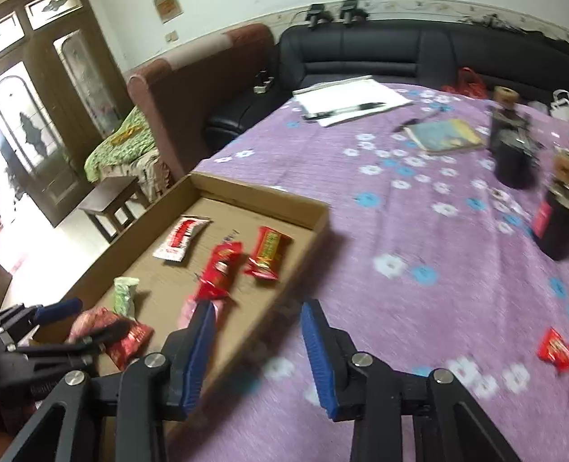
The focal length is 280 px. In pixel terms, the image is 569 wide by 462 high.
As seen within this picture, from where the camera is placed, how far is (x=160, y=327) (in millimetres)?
225

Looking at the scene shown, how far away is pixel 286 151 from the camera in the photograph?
40.0cm

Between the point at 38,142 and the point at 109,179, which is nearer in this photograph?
the point at 109,179

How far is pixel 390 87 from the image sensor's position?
1.669 ft

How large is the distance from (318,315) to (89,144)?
10.936 ft

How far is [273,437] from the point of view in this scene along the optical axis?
0.15 metres

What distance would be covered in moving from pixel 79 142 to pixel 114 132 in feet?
1.54

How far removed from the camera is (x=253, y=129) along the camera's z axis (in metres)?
0.49

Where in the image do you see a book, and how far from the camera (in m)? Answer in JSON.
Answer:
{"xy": [445, 136], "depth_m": 0.339}

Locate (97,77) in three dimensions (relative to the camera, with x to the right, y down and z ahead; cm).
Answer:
(-205.9, -176.5, 223.6)

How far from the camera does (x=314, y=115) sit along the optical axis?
0.47 m

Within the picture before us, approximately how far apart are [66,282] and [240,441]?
2.09 m

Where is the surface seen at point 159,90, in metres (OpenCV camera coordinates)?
(-0.553, -0.645, 1.044)

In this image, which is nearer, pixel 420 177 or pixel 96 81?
pixel 420 177

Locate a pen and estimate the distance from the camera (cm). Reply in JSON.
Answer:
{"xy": [369, 106], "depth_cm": 45.1}

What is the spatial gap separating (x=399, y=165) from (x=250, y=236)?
20.8 cm

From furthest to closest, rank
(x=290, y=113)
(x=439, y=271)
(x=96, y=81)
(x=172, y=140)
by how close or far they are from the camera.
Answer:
(x=96, y=81)
(x=172, y=140)
(x=290, y=113)
(x=439, y=271)

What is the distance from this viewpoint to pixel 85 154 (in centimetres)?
241.9

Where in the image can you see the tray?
(305, 241)

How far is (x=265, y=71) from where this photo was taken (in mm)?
1428
